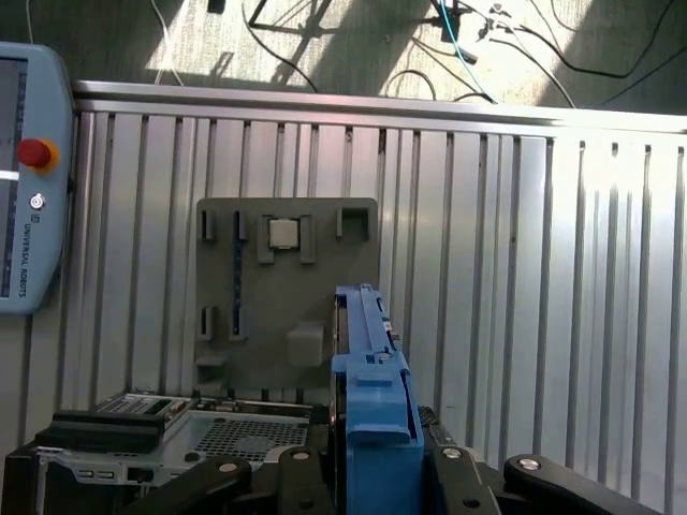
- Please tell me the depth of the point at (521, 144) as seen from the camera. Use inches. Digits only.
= 19.9
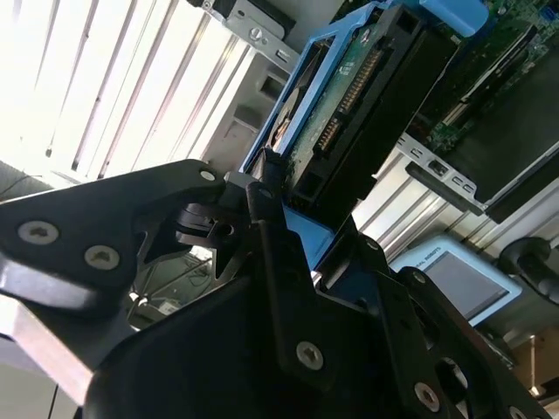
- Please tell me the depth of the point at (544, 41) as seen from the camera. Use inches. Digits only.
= 15.8
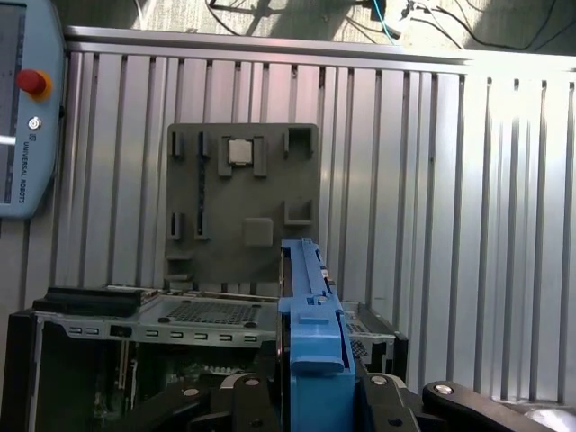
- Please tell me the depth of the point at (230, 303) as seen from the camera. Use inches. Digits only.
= 16.6
